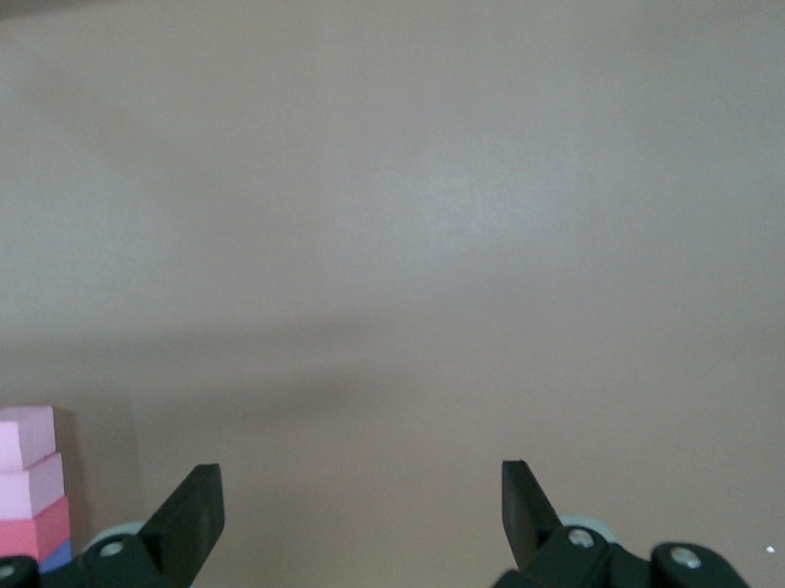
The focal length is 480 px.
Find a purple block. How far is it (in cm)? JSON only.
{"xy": [26, 425], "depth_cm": 59.9}
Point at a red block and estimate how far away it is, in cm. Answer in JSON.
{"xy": [37, 538], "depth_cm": 59.8}
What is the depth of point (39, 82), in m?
0.601
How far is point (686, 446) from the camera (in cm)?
64.2
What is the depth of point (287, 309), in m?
0.627
